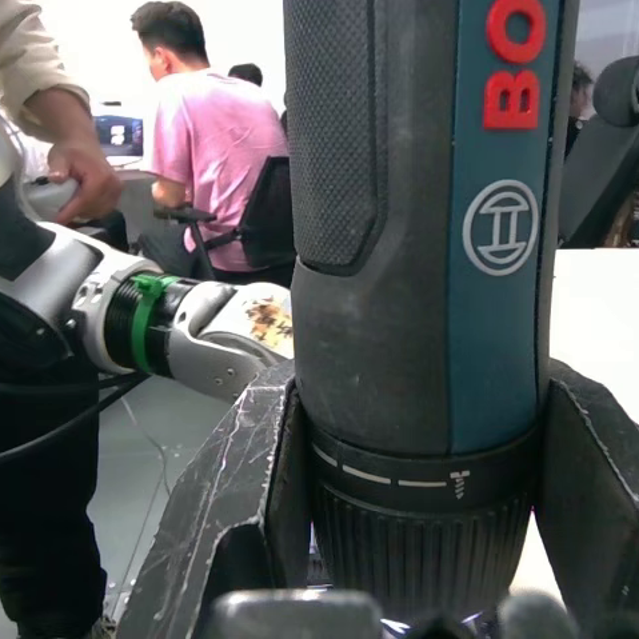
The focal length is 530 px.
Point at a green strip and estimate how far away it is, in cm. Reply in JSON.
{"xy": [154, 286], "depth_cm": 25.9}
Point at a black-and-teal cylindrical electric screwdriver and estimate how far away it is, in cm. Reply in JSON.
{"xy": [428, 119], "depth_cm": 5.8}
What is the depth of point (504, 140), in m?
0.060
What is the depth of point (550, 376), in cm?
8.0
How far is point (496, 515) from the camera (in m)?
0.076
